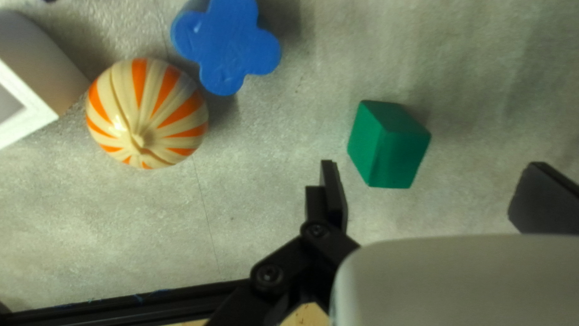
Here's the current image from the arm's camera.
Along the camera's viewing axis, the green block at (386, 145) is 0.17 m out.
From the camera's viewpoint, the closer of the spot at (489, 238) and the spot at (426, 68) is the spot at (489, 238).
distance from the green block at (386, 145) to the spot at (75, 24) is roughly 0.16 m
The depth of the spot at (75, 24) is 0.15 m.
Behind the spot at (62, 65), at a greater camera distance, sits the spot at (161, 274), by 0.10 m.
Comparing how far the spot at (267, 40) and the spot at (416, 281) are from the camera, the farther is the spot at (267, 40).
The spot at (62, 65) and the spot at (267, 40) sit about 0.10 m from each other.
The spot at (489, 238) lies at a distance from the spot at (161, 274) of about 0.24 m.
